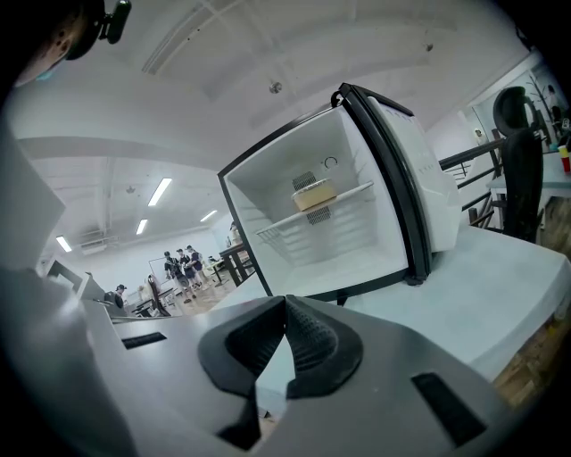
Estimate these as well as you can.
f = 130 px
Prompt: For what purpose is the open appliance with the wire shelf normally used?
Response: It is normally used to keep food and beverages cold.

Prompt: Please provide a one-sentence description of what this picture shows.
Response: A gripper is positioned in front of a small open refrigerator on a white surface, with a tan item on its wire shelf and several people in the background of a bright room.

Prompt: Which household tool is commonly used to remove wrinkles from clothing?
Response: A clothes iron

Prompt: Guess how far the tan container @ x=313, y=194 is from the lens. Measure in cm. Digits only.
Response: 30.9

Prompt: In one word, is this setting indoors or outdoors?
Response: Indoors

